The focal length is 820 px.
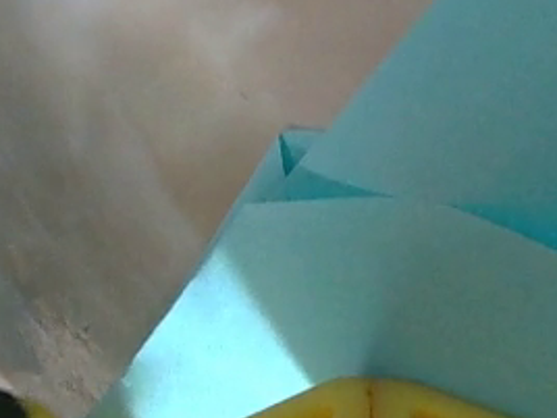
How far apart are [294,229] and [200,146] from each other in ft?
0.060

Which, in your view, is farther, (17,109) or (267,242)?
(17,109)

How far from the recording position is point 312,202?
9.0 cm

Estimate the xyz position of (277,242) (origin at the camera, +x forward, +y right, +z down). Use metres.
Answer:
(0.095, 0.000, 0.004)

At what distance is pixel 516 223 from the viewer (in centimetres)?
7.4

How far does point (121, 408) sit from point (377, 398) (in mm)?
56

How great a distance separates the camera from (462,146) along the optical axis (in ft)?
0.246

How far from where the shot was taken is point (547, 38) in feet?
0.214

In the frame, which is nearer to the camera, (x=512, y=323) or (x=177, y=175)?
(x=512, y=323)

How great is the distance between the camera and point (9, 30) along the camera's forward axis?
0.127m

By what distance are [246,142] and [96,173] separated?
0.114 feet

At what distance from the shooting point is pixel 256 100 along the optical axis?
9.3 cm

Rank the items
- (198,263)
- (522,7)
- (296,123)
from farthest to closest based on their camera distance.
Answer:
(198,263) > (296,123) > (522,7)

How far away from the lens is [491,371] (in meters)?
0.082

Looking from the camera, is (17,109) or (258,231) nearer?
(258,231)

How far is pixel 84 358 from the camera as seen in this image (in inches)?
5.73

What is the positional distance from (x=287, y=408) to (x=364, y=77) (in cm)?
3.4

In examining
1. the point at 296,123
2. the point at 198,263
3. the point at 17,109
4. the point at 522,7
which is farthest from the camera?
the point at 17,109

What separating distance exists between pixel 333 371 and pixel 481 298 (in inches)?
0.96

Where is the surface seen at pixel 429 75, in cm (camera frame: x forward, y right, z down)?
(7.5, 1.4, -1.2)

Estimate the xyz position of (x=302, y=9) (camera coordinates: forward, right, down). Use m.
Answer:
(0.084, 0.002, -0.021)

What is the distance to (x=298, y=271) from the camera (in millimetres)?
95
